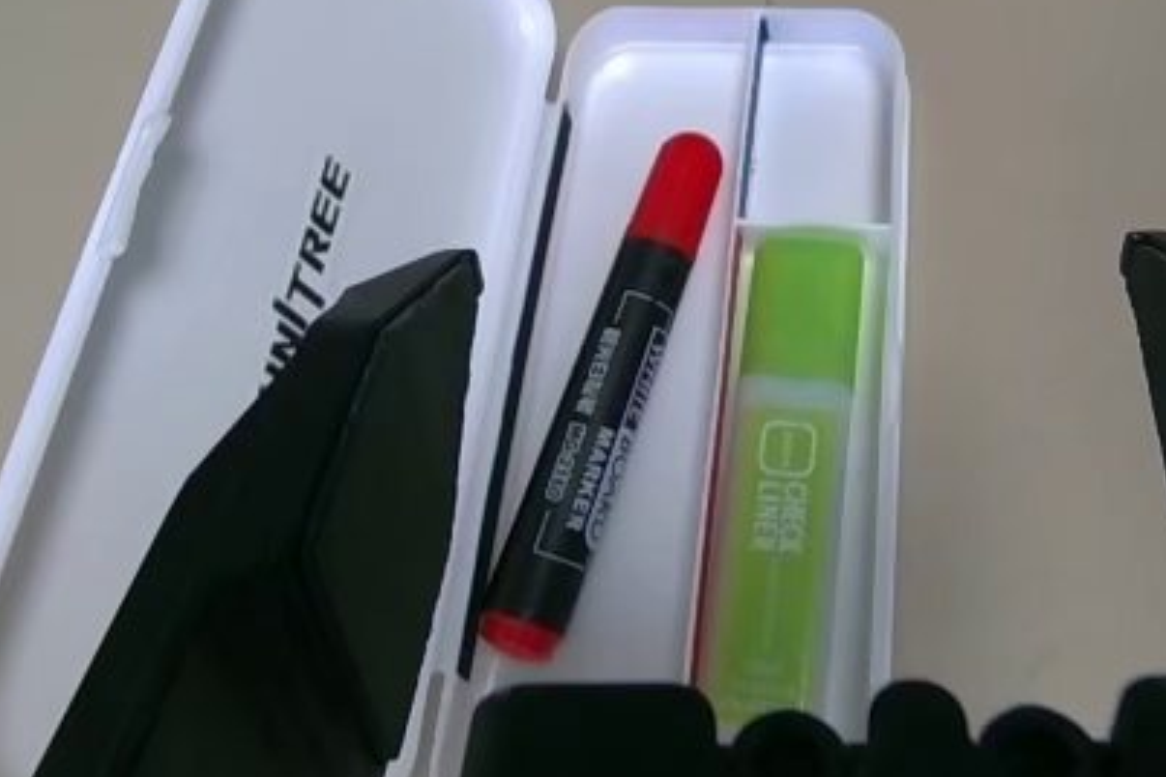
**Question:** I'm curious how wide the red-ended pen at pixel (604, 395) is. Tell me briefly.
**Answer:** 1.7 cm wide.

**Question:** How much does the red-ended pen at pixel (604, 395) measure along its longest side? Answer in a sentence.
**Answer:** I make the red-ended pen at pixel (604, 395) about 12.5 cm.

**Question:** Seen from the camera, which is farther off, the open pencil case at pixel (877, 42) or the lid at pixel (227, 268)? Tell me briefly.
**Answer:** The open pencil case.

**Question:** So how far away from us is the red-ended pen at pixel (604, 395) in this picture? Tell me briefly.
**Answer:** Roughly 24.6 cm from the viewpoint.

